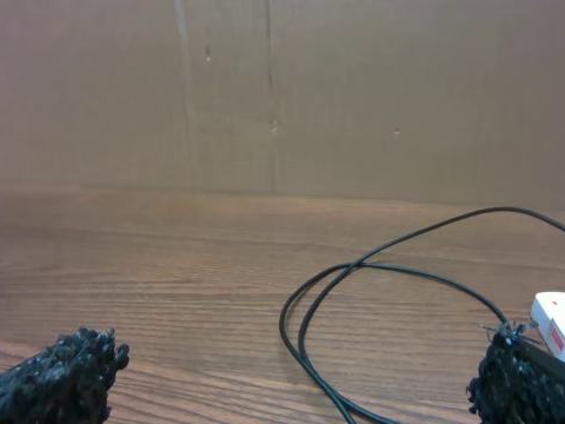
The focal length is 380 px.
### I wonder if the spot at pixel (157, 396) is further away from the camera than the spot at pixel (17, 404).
yes

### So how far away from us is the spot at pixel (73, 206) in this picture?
Roughly 0.654 m from the viewpoint.

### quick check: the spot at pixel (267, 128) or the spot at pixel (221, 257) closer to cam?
Pretty sure it's the spot at pixel (221, 257).

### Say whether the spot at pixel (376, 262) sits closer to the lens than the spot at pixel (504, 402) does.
no

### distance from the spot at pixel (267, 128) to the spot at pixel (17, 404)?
That's roughly 0.574 m.

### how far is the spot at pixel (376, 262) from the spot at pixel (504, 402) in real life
They're about 0.377 m apart.

